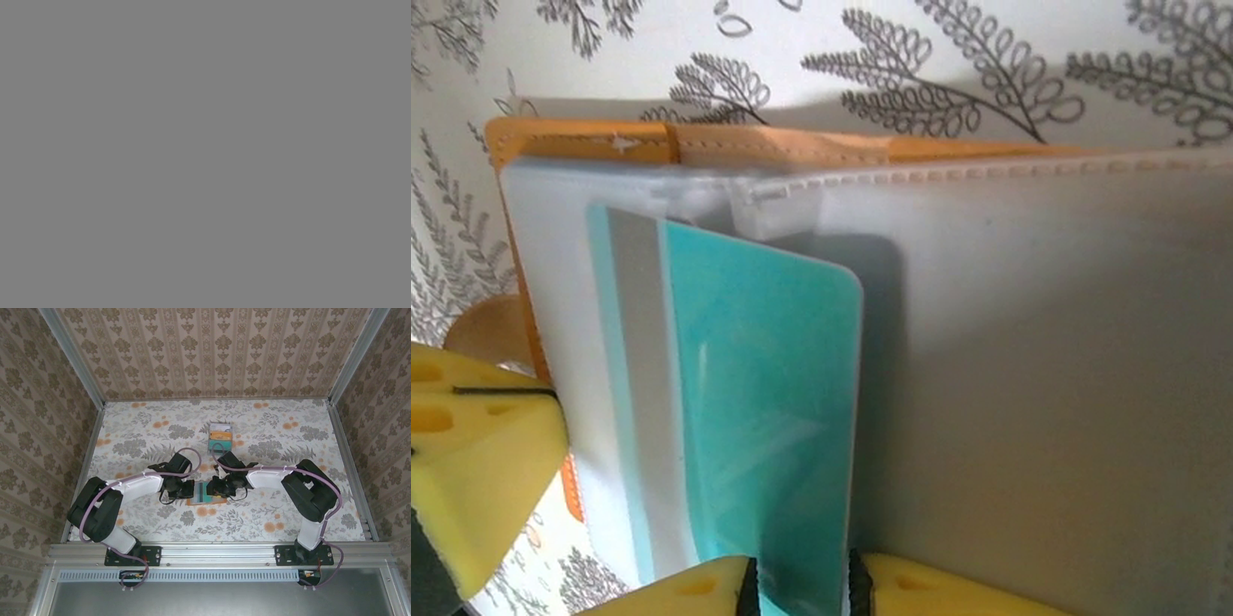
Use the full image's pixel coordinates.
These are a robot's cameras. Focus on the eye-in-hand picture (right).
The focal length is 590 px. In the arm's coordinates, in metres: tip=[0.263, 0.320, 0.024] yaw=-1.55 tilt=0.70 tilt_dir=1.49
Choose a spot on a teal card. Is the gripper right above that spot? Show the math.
Teal card: pixel (750, 405)
Spot straight below the gripper: (805, 581)
Offset right in the image ≈ -0.008 m
Offset up in the image ≈ 0.029 m
Image right, in the arm's axes = (cos(yaw), sin(yaw)) = (cos(-1.55), sin(-1.55)) = (0.021, -1.000)
Image up, in the arm's axes = (-sin(yaw), cos(yaw)) = (1.000, 0.021)
Move = offset right * image right + offset up * image up = -0.008 * (0.021, -1.000) + 0.029 * (1.000, 0.021) = (0.029, 0.009) m
New position = tip + move = (0.263, 0.320) + (0.029, 0.009) = (0.292, 0.329) m
Distance to move = sqrt(0.029^2 + 0.009^2) = 0.030 m
Lined up (within 0.02 m)? 0.030 >= 0.02, so no
